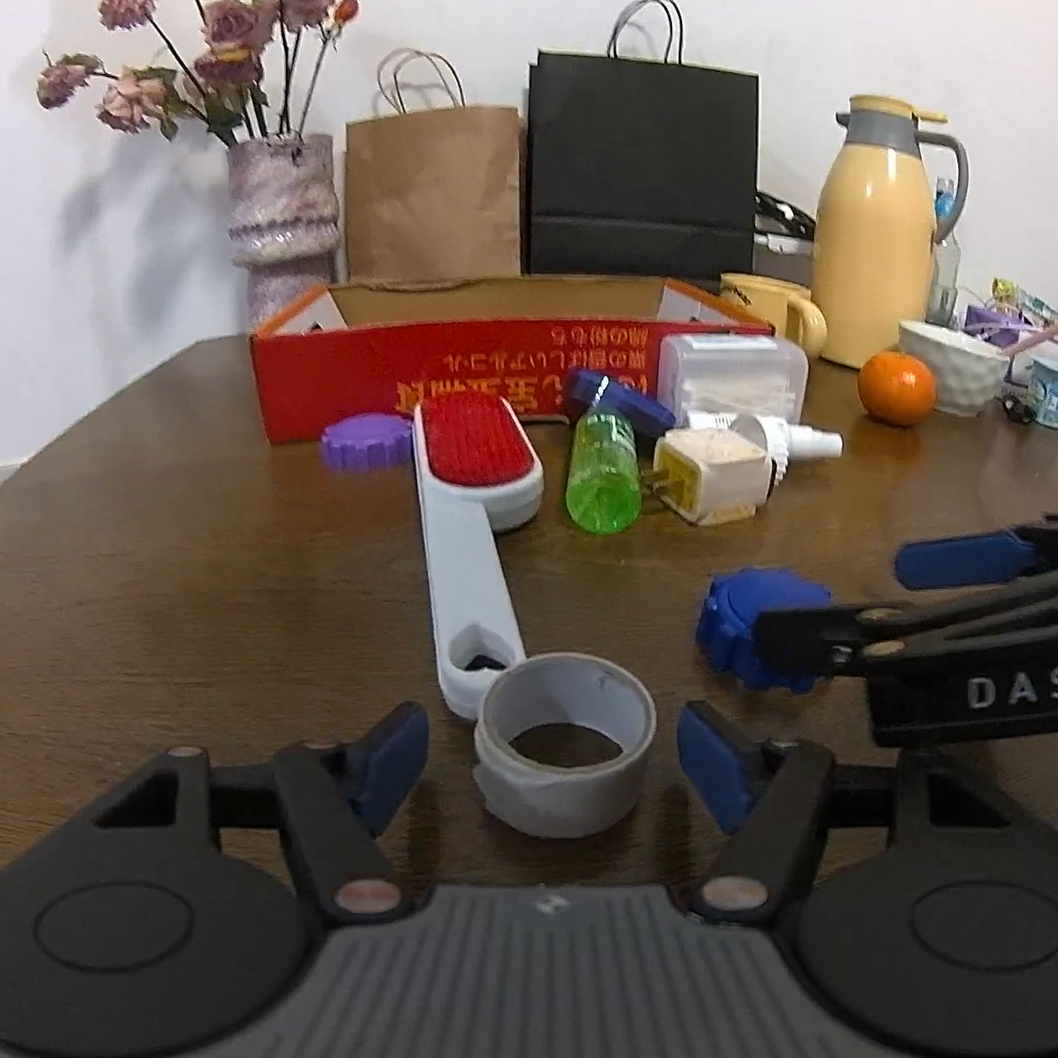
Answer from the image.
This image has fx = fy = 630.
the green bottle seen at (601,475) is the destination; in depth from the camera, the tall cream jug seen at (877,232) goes closer
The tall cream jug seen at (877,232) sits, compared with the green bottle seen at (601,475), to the right in the photo.
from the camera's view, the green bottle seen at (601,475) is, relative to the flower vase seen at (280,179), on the right.
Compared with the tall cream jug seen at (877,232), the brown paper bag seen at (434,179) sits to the left in the photo.
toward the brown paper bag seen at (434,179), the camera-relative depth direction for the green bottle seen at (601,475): farther
